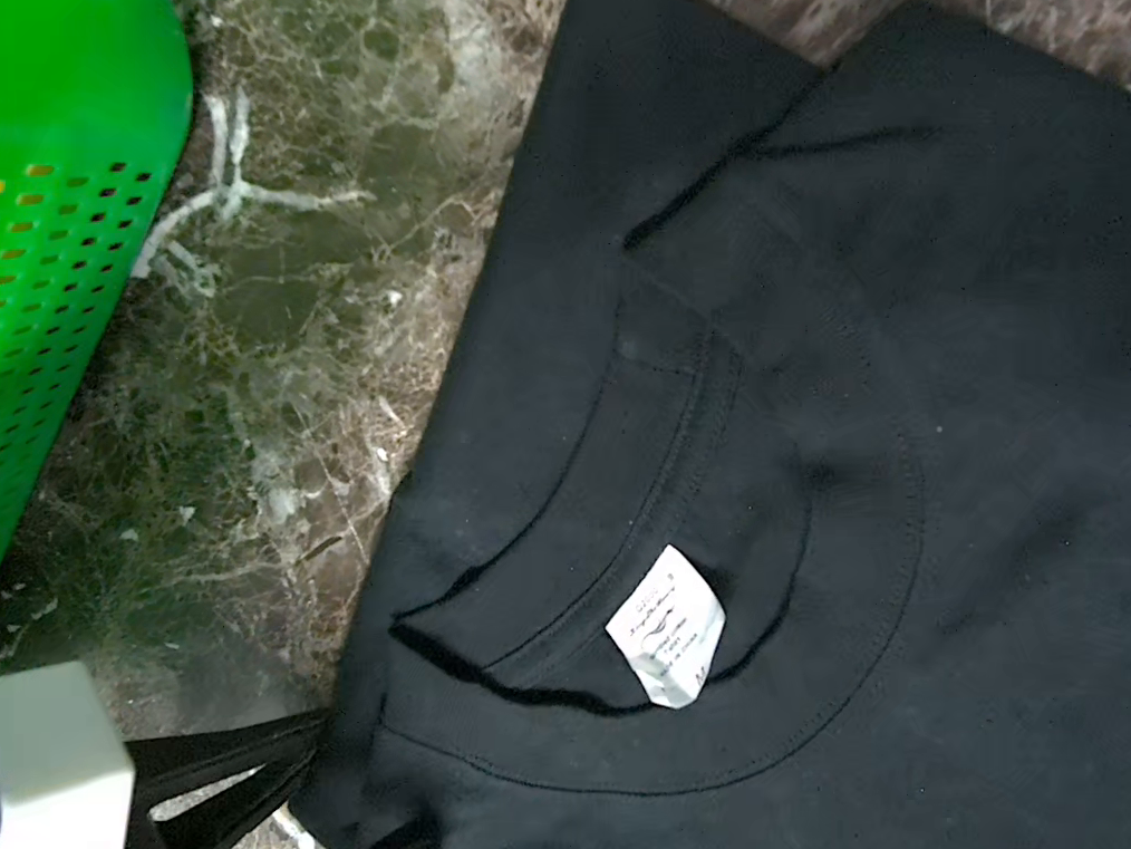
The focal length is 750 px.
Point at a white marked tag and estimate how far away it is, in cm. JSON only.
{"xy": [669, 621], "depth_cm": 20.1}
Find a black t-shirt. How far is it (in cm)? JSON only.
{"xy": [915, 334], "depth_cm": 16.9}
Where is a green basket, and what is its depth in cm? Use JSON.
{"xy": [37, 59], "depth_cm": 16.3}
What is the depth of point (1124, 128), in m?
0.15
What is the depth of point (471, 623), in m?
0.22
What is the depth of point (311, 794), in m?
0.25
